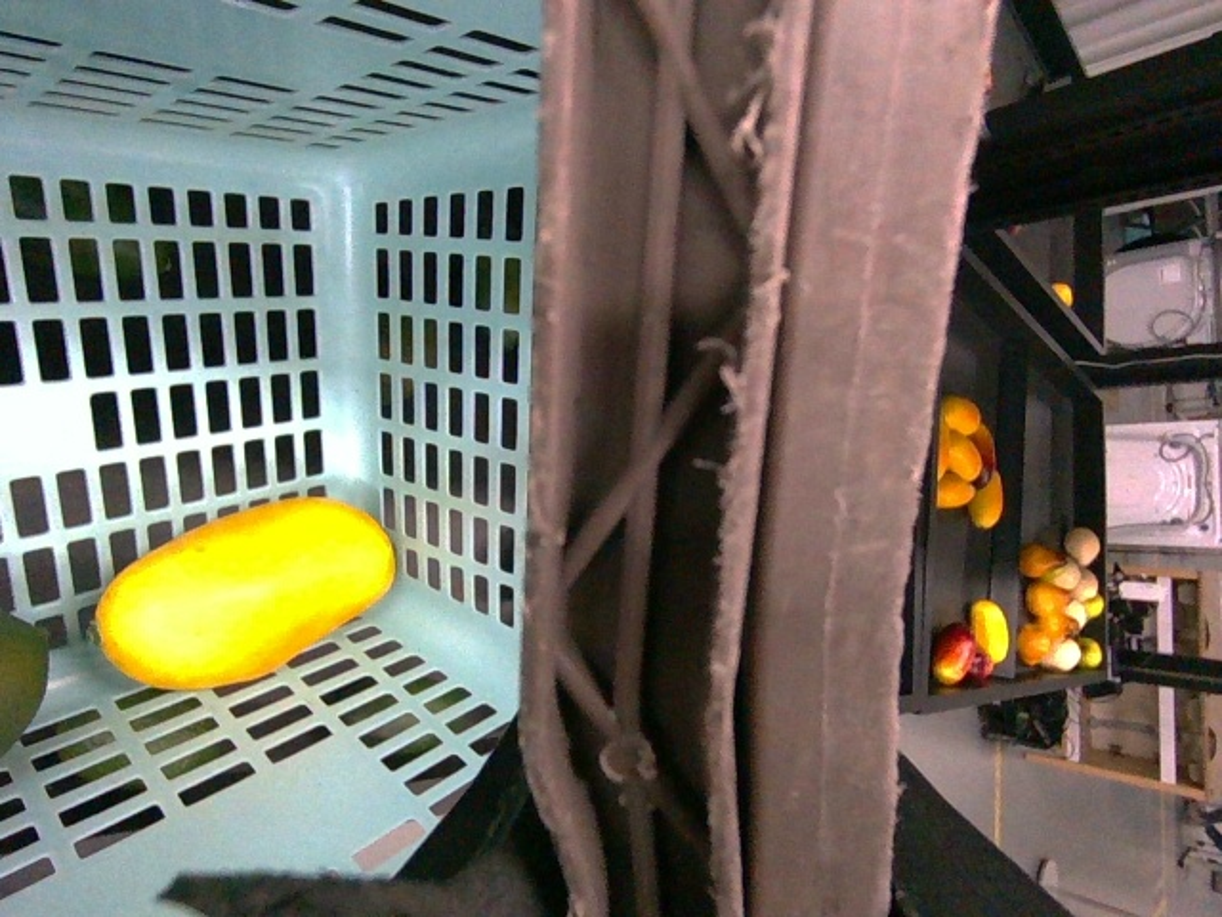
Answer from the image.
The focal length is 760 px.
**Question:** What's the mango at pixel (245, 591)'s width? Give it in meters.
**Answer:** 0.064m, roughly.

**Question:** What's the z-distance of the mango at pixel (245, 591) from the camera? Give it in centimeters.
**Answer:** Close to 28.4cm.

